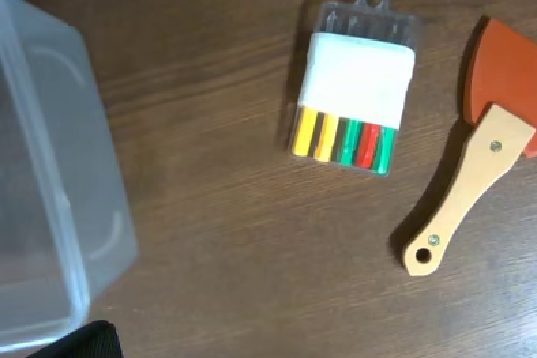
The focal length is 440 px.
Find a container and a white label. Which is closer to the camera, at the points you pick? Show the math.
Container: pixel (17, 242), depth ≈ 34.5 cm
White label: pixel (359, 72), depth ≈ 29.8 cm
Depths: 29.8 < 34.5
Closer: white label
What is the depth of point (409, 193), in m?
0.321
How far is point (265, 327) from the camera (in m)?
0.331
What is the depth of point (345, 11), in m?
0.304
